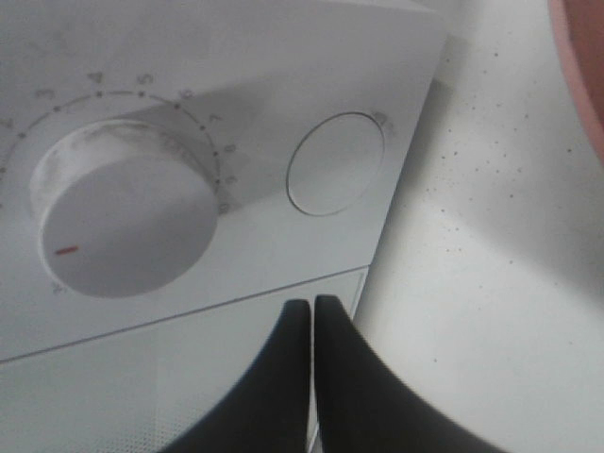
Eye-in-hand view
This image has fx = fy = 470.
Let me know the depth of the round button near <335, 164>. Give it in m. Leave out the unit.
0.14
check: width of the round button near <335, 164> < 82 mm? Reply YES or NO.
YES
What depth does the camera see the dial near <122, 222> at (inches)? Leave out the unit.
4
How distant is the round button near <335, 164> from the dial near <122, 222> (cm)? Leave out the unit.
6
